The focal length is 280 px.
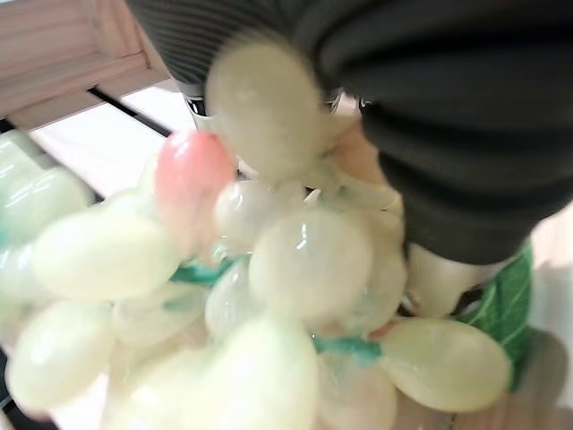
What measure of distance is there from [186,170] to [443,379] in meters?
0.094

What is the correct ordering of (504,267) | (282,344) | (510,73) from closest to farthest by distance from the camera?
(510,73) → (282,344) → (504,267)

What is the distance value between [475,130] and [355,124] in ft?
0.111

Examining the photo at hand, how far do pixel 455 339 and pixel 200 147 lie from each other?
3.59 inches

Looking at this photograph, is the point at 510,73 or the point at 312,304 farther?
the point at 312,304

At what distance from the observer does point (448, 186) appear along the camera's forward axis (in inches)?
2.29

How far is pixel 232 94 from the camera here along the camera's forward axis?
0.068 meters

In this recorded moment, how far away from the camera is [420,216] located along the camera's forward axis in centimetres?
6.9

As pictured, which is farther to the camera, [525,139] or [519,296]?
[519,296]

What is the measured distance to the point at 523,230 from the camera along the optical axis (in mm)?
62

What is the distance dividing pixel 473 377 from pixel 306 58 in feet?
0.313

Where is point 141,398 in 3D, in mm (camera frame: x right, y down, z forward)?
(-45, 49, 83)

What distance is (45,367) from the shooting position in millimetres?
83

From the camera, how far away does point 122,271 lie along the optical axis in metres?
0.081

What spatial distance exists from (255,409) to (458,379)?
59 millimetres

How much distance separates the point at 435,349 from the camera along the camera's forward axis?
0.270 feet

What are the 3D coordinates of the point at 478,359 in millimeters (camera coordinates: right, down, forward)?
(54, 37, 81)

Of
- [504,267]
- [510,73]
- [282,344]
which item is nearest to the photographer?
[510,73]

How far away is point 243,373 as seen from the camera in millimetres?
67

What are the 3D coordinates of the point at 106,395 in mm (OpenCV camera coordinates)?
(-64, 56, 97)

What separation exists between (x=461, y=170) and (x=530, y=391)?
7.6cm

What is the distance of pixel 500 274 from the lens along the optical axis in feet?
0.305

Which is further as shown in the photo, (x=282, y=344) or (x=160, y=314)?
(x=160, y=314)
